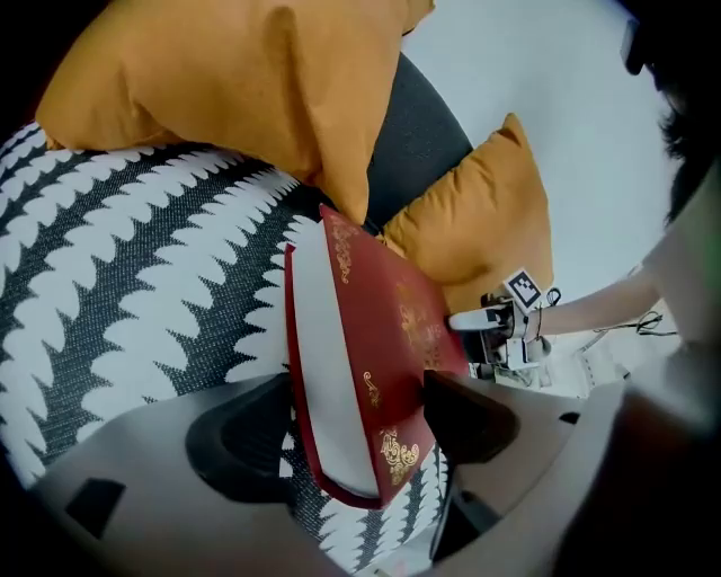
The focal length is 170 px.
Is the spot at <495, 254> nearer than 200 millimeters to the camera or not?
Nope.
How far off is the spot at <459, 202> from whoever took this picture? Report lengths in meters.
0.237 meters.
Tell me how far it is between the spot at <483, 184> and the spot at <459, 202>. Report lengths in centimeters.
5.3 centimeters.
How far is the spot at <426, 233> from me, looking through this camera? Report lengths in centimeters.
27.5 centimeters.
